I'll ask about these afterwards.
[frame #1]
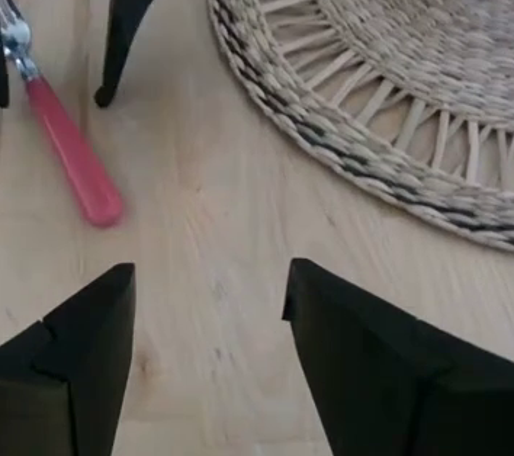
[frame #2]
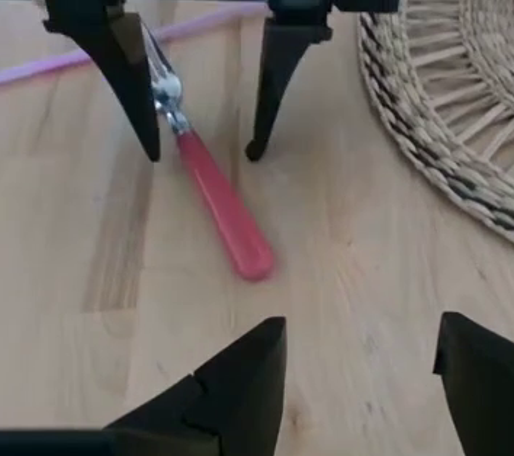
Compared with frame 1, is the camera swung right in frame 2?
No
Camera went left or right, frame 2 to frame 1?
Right
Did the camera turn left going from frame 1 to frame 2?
Yes
